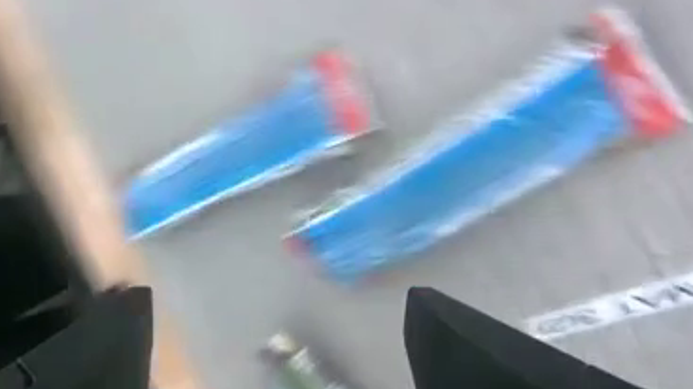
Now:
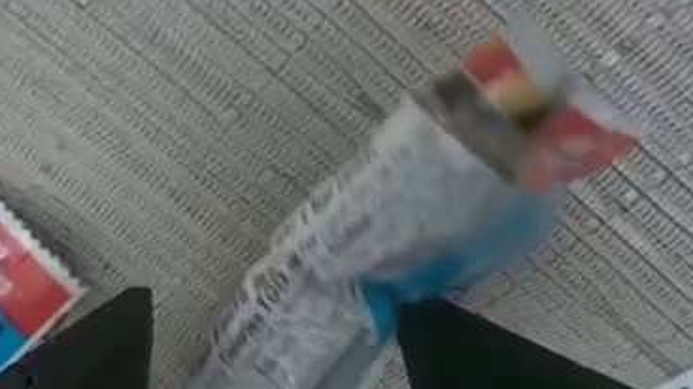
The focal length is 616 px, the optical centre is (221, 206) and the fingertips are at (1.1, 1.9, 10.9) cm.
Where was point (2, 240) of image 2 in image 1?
[349, 88]
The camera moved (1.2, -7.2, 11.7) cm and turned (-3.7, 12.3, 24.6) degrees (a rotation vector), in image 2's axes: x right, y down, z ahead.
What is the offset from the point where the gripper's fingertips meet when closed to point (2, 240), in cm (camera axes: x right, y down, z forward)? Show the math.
Match in image 1: (349, 88)
Lens distortion: small
Corrected for the turn = (349, 88) rotated by (3.7, -12.3, -24.6) degrees = (151, 34)
Parallax in y = 34 - 240 = -206 px
Pixels from centre = 34 - 206 = -172 px
Depth = (focal length * move down - pixels from centre * move ahead) / parallax = (616 * (-7.2) - (-172) * 11.7) / (-206) = (-4435.2 - (-2012.4)) / (-206) = -2422.8 / (-206) = 11.8 cm
Right of the camera = (x - centre x) * depth / focal length = (2 - 221) * 11.8 / 616 = -4.2 cm
Down from the camera = (y - centre y) * depth / focal length = (240 - 206) * 11.8 / 616 = 0.7 cm
From the fingertips = (right, down, depth) - fingertips = (-4.2, 0.7, 11.8) - (1.1, 1.9, 10.9) = (-5.3, -1.2, 0.9) cm
Would the fingertips close on that exact spot? no
